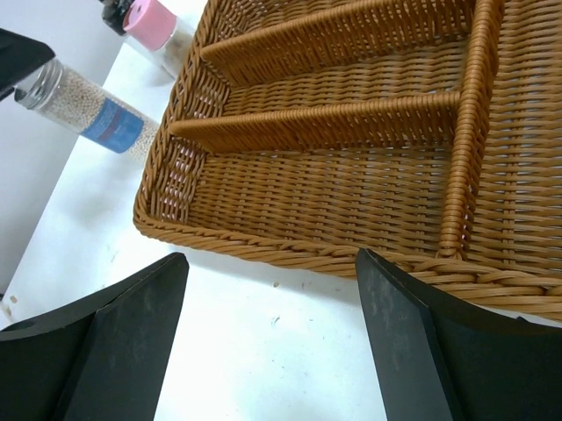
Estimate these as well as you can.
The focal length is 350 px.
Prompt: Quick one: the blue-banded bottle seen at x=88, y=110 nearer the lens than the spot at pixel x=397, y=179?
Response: nope

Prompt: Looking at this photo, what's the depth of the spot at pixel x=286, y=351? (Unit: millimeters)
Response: The camera is 251 millimeters from the spot at pixel x=286, y=351.

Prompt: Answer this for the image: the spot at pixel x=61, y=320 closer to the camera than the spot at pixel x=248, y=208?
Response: yep

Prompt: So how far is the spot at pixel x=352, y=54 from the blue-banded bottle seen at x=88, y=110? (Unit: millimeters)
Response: Close to 276 millimeters.

